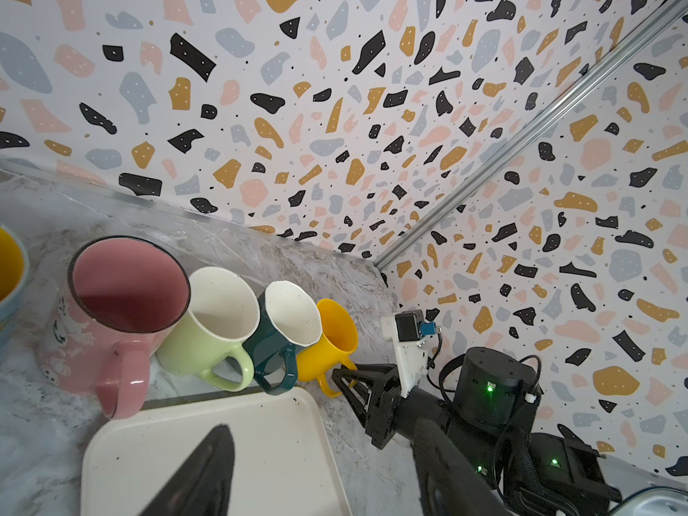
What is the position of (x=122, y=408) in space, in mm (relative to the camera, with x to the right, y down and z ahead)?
(-156, 99, 203)

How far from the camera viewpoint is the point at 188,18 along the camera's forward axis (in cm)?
33.6

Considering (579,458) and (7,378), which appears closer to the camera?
(7,378)

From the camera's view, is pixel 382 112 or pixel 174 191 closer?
pixel 174 191

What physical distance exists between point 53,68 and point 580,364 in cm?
95.9

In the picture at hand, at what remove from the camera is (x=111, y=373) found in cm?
22.9

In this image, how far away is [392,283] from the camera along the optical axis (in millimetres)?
945

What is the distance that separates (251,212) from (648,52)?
863 mm

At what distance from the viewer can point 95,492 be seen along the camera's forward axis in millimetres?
230

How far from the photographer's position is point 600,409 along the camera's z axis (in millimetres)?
637

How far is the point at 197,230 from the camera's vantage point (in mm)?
481

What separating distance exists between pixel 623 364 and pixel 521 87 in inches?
21.63

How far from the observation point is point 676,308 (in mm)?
604

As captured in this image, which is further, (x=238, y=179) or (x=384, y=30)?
(x=238, y=179)

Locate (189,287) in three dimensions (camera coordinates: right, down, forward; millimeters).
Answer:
(-138, 25, 264)

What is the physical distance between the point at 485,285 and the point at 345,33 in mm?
620

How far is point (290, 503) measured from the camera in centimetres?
33.7

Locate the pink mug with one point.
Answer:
(120, 306)
